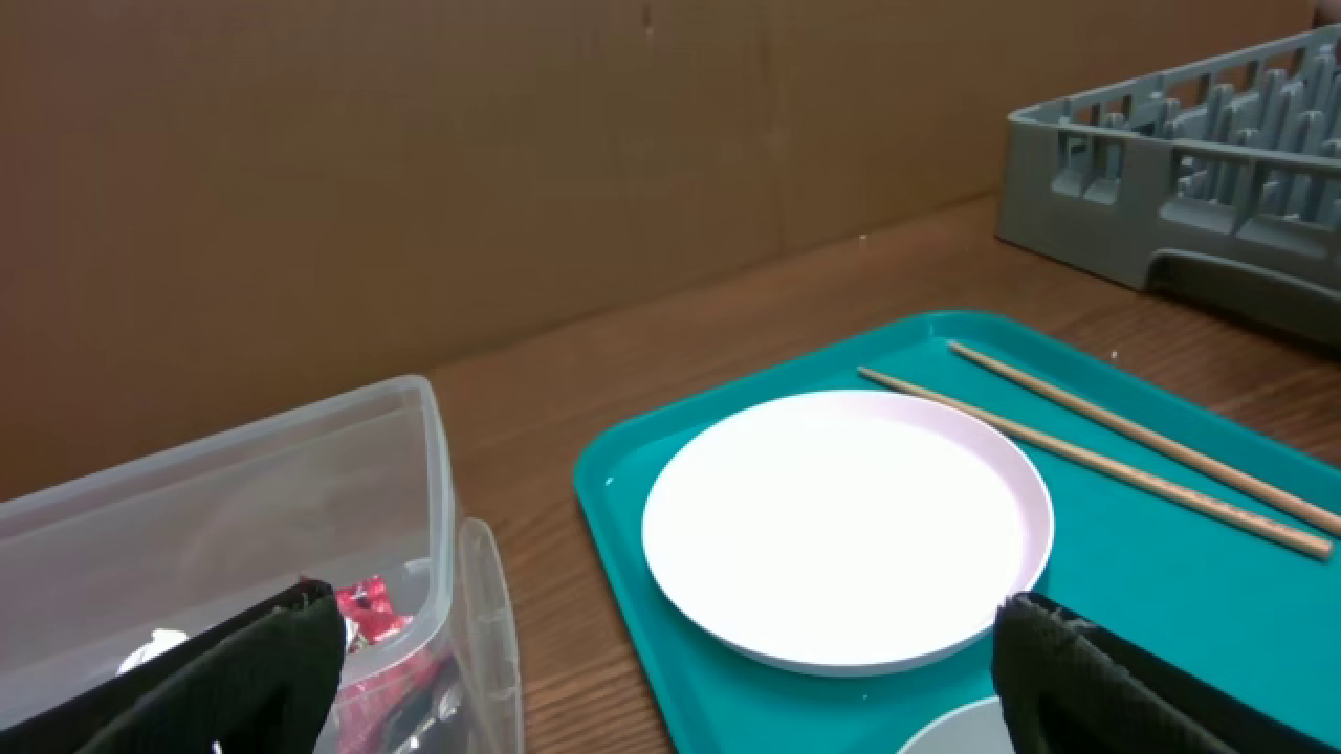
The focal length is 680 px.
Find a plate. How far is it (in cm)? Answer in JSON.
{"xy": [849, 509], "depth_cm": 34.0}
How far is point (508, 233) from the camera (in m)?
0.571
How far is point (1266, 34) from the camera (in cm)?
73.9
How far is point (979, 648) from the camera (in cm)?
26.4
